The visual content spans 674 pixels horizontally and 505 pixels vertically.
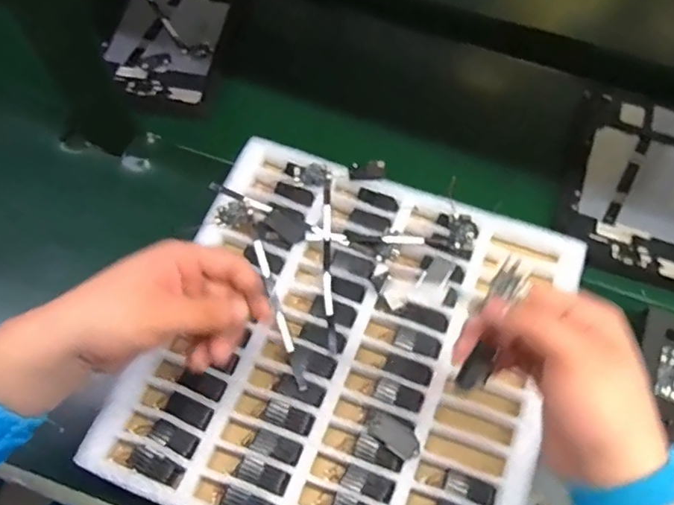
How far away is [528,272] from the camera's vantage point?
33.8 centimetres

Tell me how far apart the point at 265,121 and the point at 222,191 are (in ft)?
0.630

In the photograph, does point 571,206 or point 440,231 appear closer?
point 440,231

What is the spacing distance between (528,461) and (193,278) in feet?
0.961

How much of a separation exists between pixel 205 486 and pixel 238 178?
0.288 metres

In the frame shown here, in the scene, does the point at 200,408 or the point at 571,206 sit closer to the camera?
the point at 200,408

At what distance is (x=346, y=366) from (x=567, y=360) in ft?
0.712

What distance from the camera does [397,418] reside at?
459 mm

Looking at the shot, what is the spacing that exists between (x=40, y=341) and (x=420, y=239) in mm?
322

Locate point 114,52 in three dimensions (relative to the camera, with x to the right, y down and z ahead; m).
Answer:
(-0.284, -0.254, 0.742)

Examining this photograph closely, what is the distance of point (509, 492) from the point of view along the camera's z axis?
0.430 meters

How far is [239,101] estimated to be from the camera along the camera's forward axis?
702 mm

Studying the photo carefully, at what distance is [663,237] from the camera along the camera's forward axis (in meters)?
0.621

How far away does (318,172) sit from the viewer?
1.818ft

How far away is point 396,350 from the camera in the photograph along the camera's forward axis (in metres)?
0.487

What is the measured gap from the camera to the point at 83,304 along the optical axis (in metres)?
0.358

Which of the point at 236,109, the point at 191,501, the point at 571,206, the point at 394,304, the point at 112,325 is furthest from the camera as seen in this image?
the point at 236,109

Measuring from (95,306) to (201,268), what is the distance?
70mm

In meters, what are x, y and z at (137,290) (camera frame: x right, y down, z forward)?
(-0.129, 0.025, 0.365)

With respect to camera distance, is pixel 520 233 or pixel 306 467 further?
pixel 520 233

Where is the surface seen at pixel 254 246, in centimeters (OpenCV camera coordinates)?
(-7.6, -0.4, 52.2)

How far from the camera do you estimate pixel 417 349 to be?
1.602 feet

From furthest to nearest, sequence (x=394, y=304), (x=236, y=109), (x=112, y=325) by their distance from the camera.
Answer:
(x=236, y=109), (x=394, y=304), (x=112, y=325)
